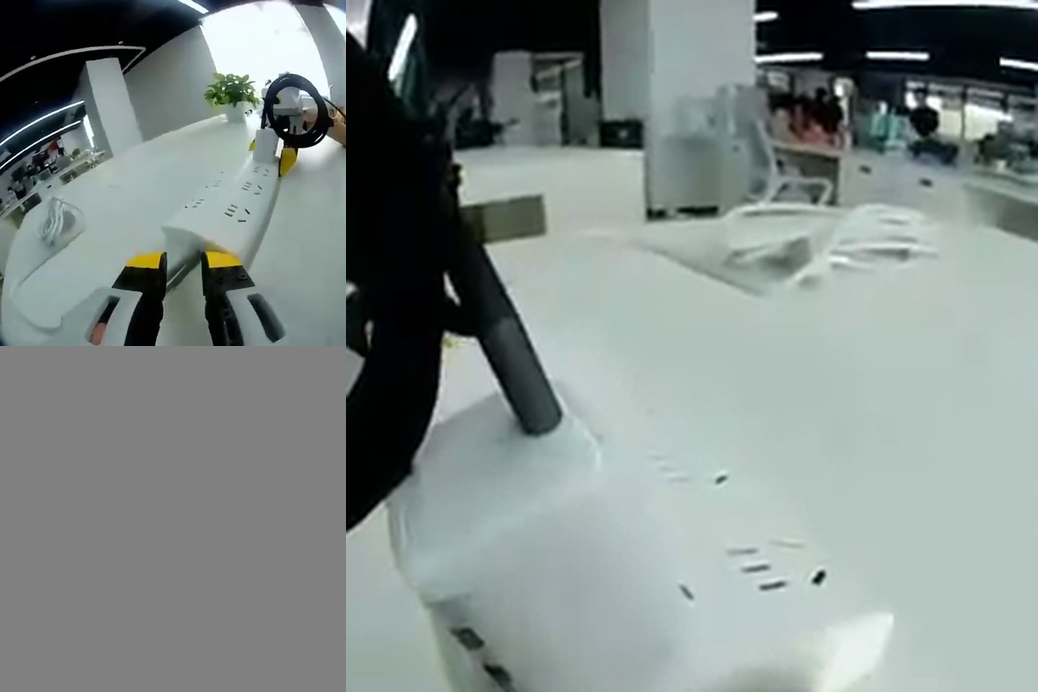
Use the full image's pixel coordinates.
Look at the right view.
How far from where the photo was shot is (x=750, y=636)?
0.333ft

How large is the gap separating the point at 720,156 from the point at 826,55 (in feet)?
5.713

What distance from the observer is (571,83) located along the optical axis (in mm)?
4569

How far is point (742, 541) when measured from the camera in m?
0.132

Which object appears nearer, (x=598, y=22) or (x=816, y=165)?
(x=816, y=165)

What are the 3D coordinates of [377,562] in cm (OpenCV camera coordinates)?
(-10.3, 6.7, 15.9)

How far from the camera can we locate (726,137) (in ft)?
13.367

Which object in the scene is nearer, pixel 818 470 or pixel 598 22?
pixel 818 470

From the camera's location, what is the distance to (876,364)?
1.083 feet

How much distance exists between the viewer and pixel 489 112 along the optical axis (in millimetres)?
4452

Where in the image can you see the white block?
(611, 616)

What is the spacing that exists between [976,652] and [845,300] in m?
0.333

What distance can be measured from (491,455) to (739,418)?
0.184 metres

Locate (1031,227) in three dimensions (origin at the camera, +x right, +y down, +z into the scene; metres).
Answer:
(1.729, -0.691, 2.578)

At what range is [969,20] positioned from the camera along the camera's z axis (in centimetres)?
407.2

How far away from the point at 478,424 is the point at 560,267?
0.438 metres

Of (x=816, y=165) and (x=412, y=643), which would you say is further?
(x=816, y=165)

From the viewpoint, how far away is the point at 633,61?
4.276 meters
